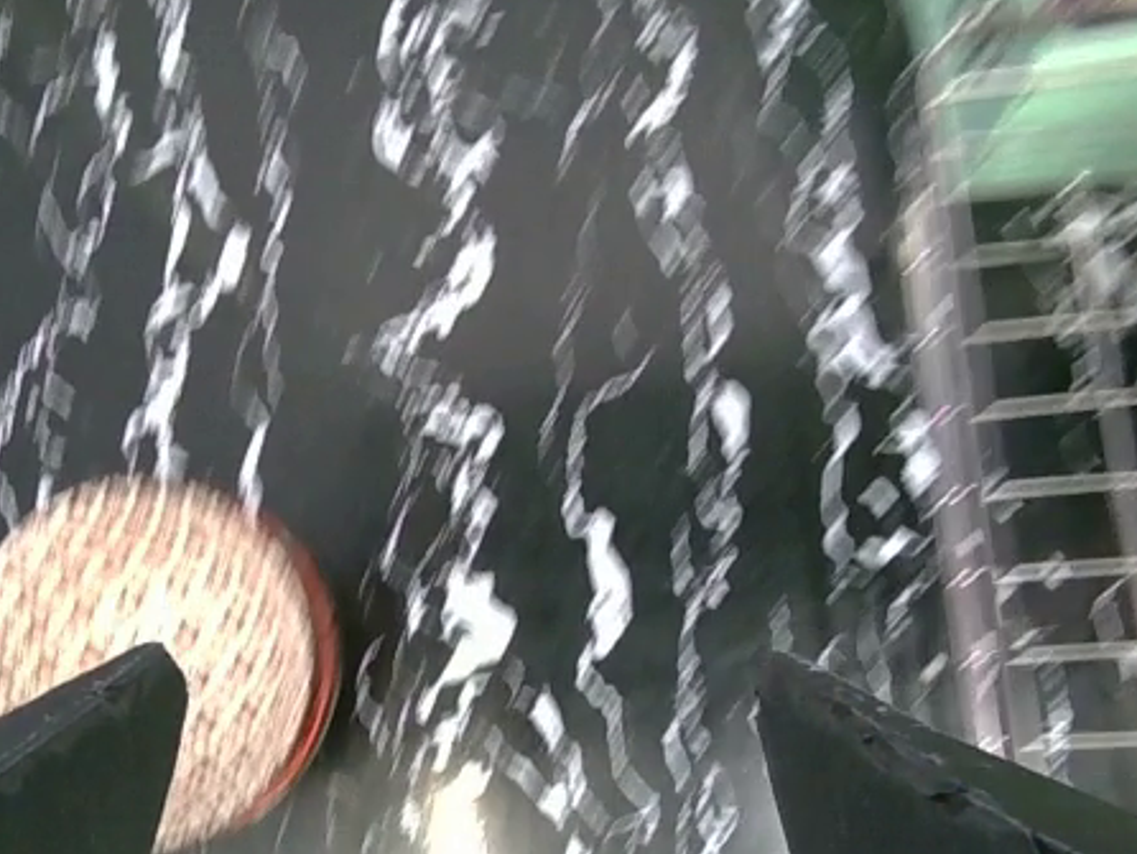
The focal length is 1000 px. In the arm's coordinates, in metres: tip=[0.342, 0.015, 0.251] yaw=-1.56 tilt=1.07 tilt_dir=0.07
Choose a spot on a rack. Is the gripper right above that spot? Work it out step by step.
Rack: pixel (1074, 121)
Going straight down, the gripper lands at: (554, 709)
Gap right in the image ~ 0.188 m
Gap up in the image ~ 0.204 m
Image right, in the arm's axes = (cos(yaw), sin(yaw)) = (cos(-1.56), sin(-1.56)) = (0.011, -1.000)
Image up, in the arm's axes = (-sin(yaw), cos(yaw)) = (1.000, 0.011)
Move = gap right * image right + gap up * image up = 0.188 * (0.011, -1.000) + 0.204 * (1.000, 0.011) = (0.206, -0.186) m
New position = tip + move = (0.342, 0.015) + (0.206, -0.186) = (0.548, -0.171) m
Distance to move = sqrt(0.206**2 + (-0.186)**2) = 0.278 m
Lined up (within 0.02 m)? 0.278 >= 0.02, so no
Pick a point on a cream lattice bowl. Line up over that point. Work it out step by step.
Cream lattice bowl: pixel (128, 564)
Going straight down, the gripper lands at: (554, 709)
Gap right in the image ~ -0.135 m
Gap up in the image ~ 0.043 m
Image right, in the arm's axes = (cos(yaw), sin(yaw)) = (cos(-1.56), sin(-1.56)) = (0.011, -1.000)
Image up, in the arm's axes = (-sin(yaw), cos(yaw)) = (1.000, 0.011)
Move = gap right * image right + gap up * image up = -0.135 * (0.011, -1.000) + 0.043 * (1.000, 0.011) = (0.042, 0.135) m
New position = tip + move = (0.342, 0.015) + (0.042, 0.135) = (0.384, 0.150) m
Distance to move = sqrt(0.042**2 + 0.135**2) = 0.141 m
Already lined up (within 0.02 m)? 0.141 >= 0.02, so no
